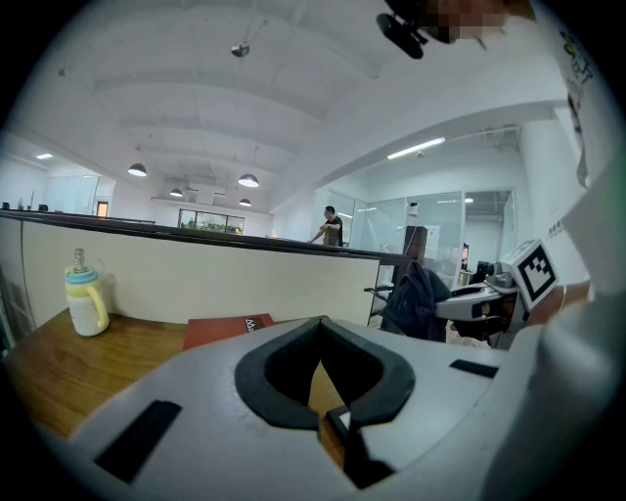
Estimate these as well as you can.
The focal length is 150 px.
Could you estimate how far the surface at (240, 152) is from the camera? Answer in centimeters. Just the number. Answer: 347.6
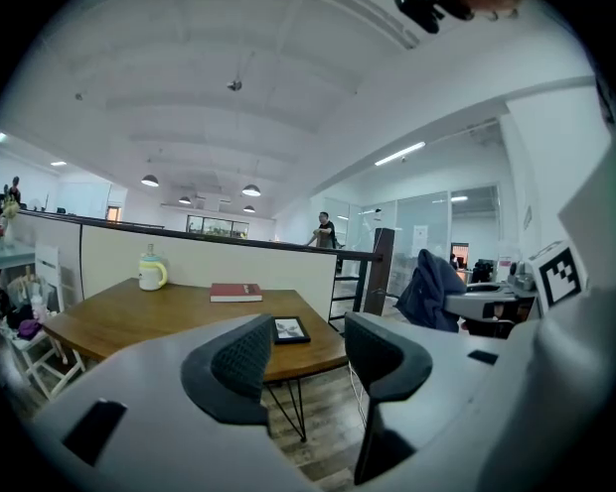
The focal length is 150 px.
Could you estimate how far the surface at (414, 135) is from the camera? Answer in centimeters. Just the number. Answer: 106.3
